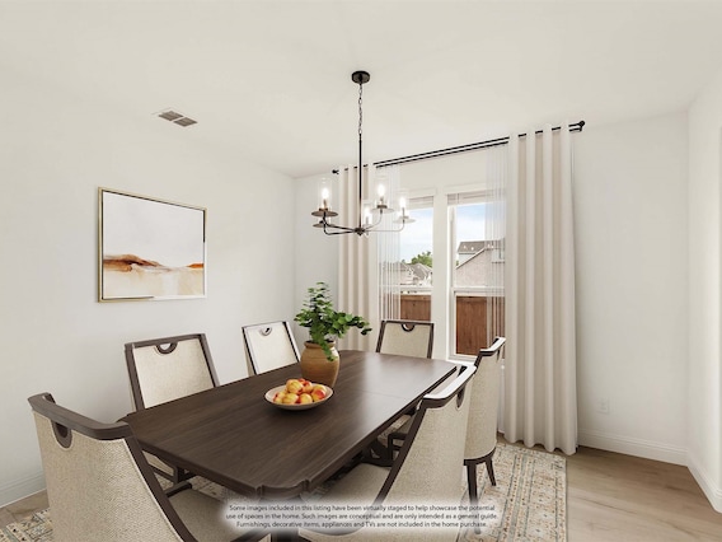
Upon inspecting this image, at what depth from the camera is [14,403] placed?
2.33 m

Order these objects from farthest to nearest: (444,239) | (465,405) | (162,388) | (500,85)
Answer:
(444,239) → (500,85) → (162,388) → (465,405)

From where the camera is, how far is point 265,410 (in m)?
1.71

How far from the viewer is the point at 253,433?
1.44m

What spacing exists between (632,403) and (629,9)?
2.70 m

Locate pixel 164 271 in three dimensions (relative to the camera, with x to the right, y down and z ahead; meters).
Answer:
(-1.65, 0.00, 3.18)

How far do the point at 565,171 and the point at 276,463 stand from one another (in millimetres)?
3030

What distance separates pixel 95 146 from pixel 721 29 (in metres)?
3.86

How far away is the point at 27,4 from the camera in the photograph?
5.79ft

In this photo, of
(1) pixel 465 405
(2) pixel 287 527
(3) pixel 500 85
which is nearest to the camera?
(2) pixel 287 527

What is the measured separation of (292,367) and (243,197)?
2.18 m

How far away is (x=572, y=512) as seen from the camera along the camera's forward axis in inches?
86.7

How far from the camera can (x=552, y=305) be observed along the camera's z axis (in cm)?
307

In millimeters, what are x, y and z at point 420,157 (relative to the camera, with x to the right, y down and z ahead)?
(601, -1157, 3844)

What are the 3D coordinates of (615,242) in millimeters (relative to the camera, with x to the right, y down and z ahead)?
(2046, -230, 3028)

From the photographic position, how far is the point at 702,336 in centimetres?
254

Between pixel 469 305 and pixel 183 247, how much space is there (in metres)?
2.71

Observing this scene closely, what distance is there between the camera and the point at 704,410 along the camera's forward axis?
8.13ft

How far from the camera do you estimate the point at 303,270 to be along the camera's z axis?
463cm

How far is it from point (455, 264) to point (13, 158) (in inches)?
137

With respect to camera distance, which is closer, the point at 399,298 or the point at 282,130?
the point at 282,130

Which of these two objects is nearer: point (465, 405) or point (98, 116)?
point (465, 405)

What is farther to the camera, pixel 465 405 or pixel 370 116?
pixel 370 116
